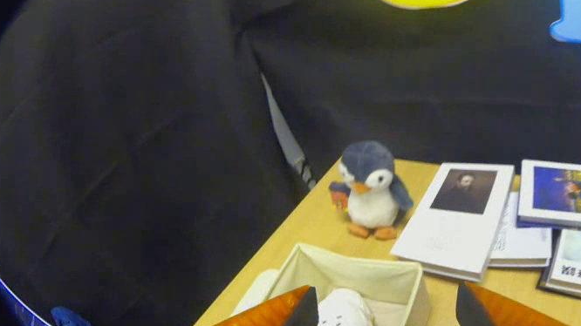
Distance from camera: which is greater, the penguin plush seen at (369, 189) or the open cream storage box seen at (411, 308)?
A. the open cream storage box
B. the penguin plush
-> B.
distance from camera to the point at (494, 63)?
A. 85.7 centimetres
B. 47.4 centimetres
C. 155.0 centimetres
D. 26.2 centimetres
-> B.
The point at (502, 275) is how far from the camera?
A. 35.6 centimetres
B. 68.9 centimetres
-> A.
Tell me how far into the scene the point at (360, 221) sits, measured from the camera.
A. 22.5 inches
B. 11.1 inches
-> A.
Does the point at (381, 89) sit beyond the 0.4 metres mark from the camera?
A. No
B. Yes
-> B.
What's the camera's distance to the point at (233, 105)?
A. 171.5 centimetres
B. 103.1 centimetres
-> B.
